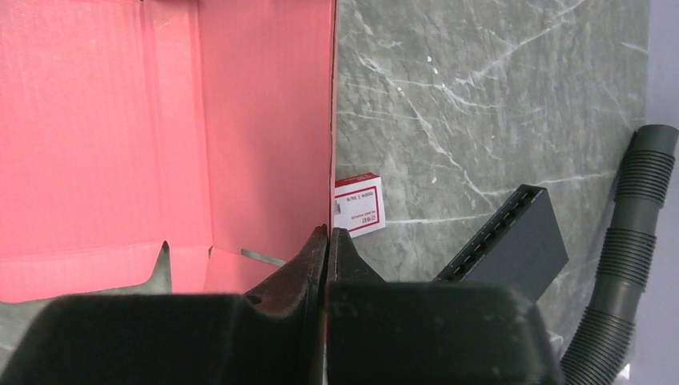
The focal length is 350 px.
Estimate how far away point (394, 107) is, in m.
0.252
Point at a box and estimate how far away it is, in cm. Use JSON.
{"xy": [359, 200], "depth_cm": 23.3}
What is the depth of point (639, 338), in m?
0.549
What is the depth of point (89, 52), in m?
0.155
